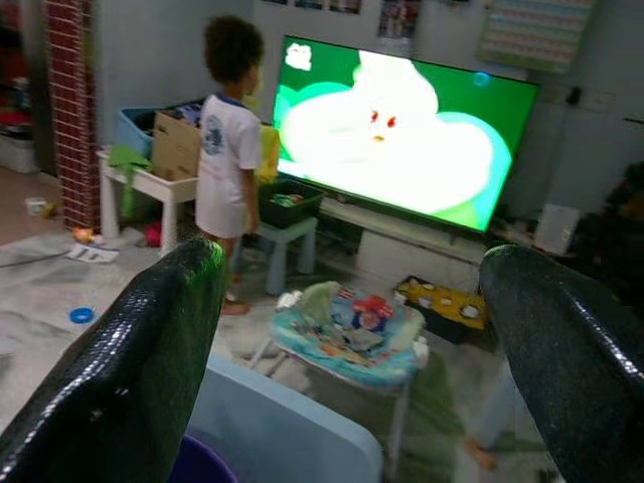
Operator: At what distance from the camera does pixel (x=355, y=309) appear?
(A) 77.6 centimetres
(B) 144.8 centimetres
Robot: B
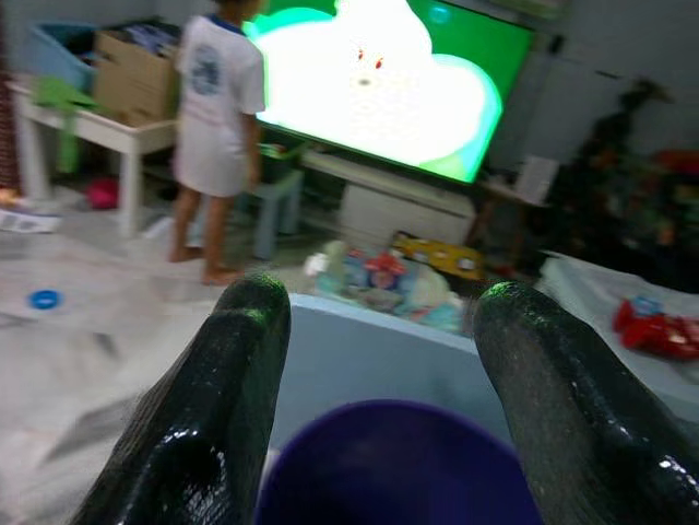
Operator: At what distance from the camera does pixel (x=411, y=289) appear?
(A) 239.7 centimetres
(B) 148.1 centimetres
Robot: B
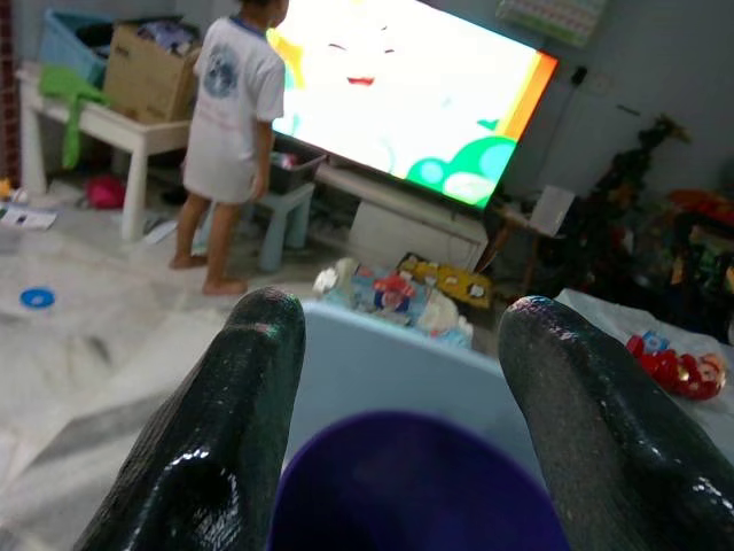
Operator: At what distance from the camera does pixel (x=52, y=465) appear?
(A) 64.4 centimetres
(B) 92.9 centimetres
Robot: B
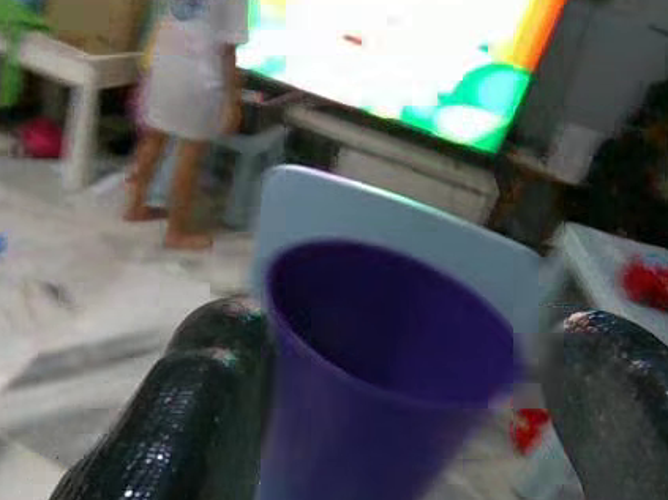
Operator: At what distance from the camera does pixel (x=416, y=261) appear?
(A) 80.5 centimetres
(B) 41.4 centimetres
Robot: A
